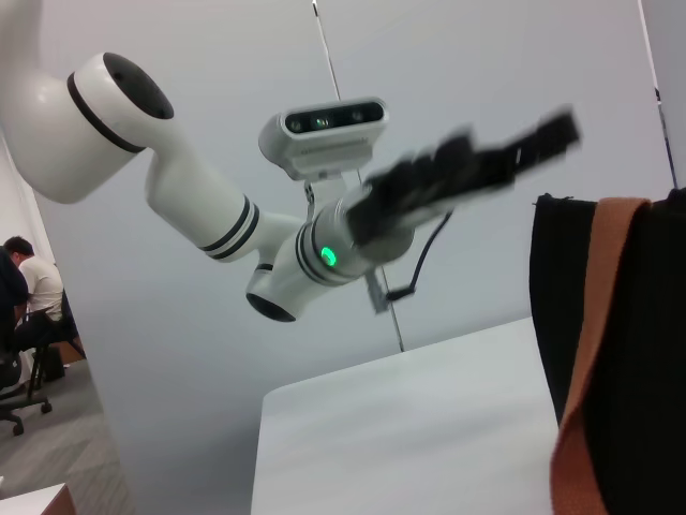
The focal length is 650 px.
(1) How far back from the lens is the surface at 330,328?
[A] 382 mm [B] 832 mm
Solution: [B]
(2) What's the depth of the surface at 570,457 in this frame?
[A] 195 mm [B] 308 mm [C] 78 mm [D] 123 mm
Solution: [B]
(3) Compute the depth of the surface at 466,98 in camera coordinates.
[A] 535 mm [B] 819 mm
Solution: [B]
